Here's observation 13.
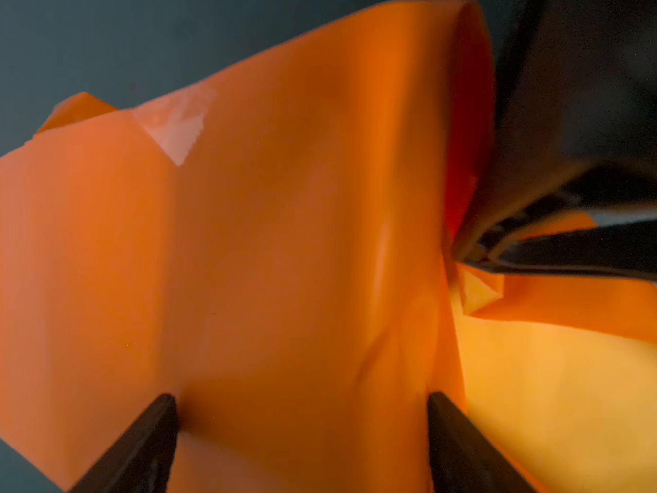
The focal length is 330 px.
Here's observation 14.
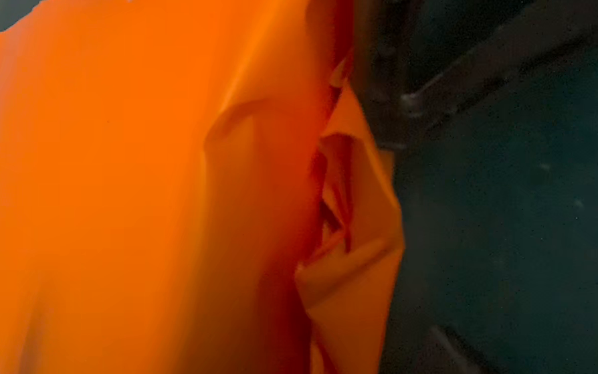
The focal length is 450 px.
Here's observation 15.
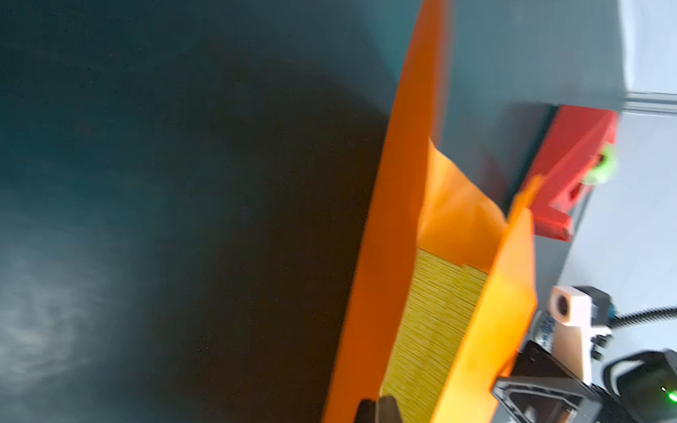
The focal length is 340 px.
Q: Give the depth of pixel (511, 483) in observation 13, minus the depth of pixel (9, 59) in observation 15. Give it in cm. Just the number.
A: -4.8
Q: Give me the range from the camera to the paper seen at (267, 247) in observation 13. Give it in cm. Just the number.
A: 8.1
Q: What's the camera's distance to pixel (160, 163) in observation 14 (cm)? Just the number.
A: 10.2
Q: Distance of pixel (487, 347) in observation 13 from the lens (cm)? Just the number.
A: 12.7
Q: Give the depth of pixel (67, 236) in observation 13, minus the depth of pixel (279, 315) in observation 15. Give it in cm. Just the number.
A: -9.5
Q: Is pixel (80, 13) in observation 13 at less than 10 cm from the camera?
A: no
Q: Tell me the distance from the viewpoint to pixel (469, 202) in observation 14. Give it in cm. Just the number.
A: 15.0
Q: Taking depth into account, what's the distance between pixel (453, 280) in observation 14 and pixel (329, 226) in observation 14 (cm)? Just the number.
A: 5.0
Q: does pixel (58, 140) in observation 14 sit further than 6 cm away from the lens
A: yes
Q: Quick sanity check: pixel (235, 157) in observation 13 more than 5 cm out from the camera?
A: yes
